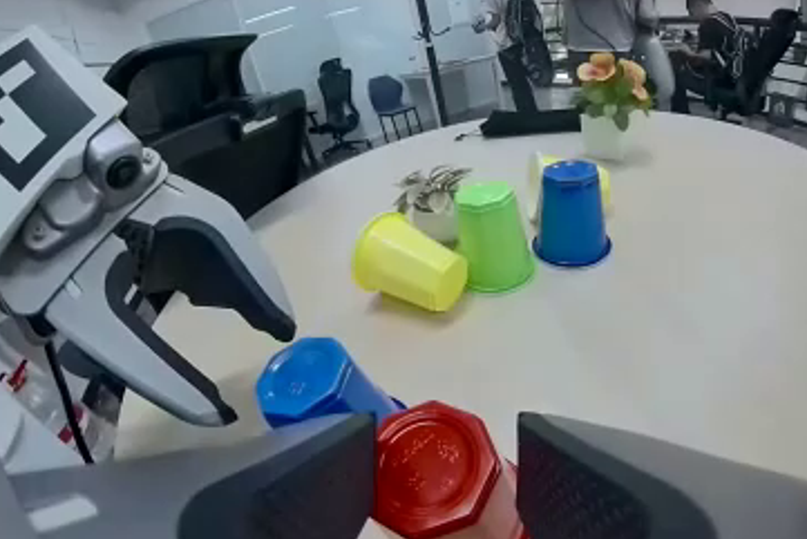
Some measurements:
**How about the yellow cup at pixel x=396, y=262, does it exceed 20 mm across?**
Yes.

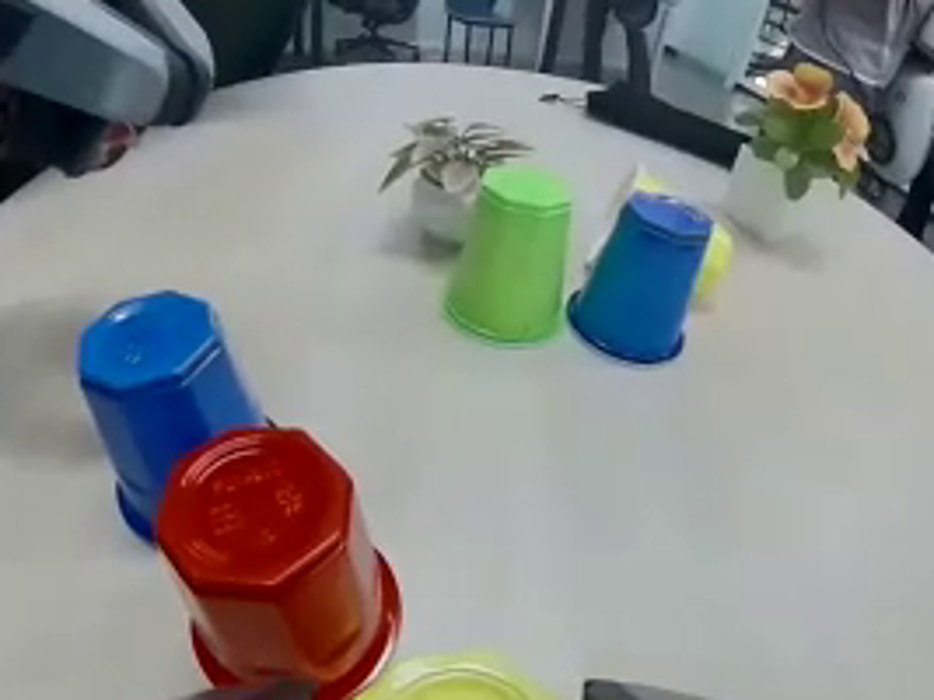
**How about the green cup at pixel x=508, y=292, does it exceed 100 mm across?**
No.

